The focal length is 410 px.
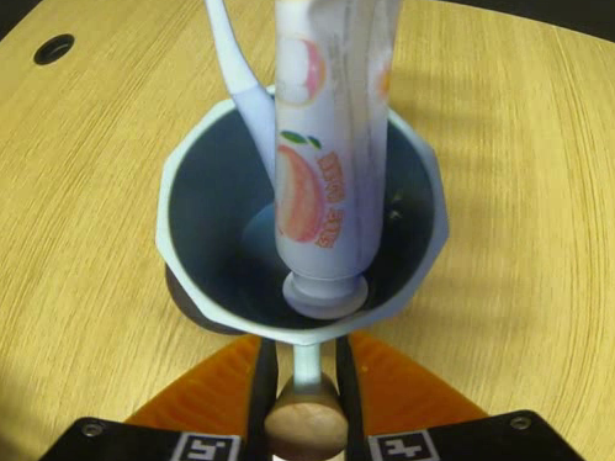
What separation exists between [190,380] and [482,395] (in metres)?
0.186

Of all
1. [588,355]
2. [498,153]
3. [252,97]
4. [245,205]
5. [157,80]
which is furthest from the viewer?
[157,80]

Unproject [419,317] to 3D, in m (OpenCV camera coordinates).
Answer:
(0.069, 0.063, 0.234)

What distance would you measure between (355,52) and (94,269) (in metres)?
0.253

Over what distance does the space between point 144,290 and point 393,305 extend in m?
0.200

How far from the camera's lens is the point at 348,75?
0.070m

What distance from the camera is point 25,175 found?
281mm

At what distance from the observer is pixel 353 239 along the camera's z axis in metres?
0.096

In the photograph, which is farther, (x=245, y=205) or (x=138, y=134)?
(x=138, y=134)

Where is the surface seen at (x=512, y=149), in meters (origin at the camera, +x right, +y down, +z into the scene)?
(0.161, -0.065, 0.273)

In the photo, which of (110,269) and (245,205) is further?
(110,269)

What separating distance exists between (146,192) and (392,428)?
248mm

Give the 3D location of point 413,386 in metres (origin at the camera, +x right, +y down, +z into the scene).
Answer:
(0.031, 0.054, 0.107)

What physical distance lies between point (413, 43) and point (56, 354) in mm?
420

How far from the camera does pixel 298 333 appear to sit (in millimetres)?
96

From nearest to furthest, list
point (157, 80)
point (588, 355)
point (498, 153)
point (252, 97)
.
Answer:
point (252, 97), point (588, 355), point (498, 153), point (157, 80)

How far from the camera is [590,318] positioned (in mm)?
220

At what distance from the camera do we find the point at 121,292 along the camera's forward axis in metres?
0.244

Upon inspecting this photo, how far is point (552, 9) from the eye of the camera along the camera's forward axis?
0.274 meters

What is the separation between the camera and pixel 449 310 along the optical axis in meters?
0.234

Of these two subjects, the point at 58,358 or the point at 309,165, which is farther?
the point at 58,358

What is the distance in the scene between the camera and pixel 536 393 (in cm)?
20.6

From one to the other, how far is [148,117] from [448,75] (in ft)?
0.862
